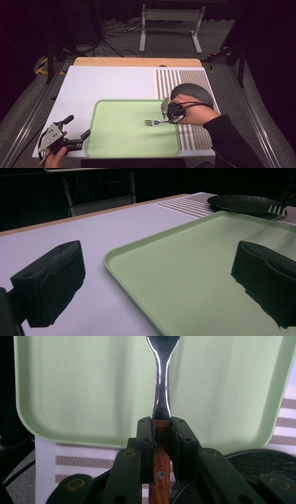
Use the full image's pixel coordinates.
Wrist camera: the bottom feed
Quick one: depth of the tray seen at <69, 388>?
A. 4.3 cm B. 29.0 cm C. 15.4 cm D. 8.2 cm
C. 15.4 cm
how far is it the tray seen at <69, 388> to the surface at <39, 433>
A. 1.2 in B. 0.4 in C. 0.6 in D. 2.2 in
D. 2.2 in
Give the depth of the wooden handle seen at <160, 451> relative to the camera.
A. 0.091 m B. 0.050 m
A. 0.091 m
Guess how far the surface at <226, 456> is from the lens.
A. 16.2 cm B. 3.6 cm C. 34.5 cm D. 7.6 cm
A. 16.2 cm
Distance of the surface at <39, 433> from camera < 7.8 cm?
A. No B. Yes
A. No
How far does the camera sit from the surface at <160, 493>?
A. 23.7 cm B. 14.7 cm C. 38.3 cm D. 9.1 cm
D. 9.1 cm
